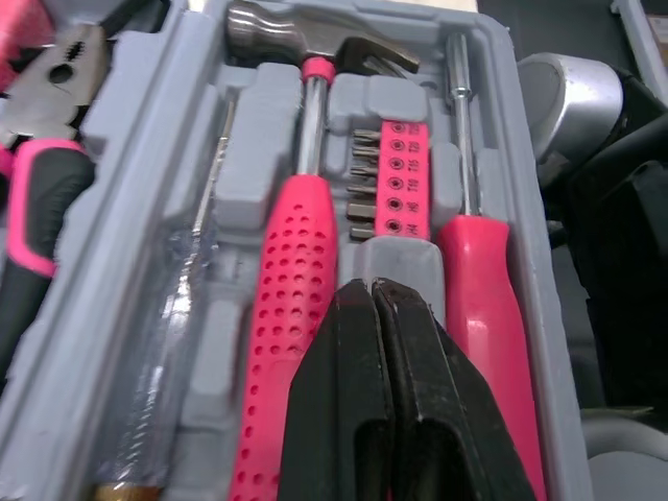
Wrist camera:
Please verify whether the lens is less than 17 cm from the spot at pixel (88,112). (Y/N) Y.
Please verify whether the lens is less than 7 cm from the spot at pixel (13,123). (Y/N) N.
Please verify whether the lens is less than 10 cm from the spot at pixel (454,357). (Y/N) Y.
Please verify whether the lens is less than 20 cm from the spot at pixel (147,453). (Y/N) Y.
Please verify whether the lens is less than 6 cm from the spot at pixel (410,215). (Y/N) N.
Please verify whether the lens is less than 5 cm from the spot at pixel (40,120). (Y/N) N.
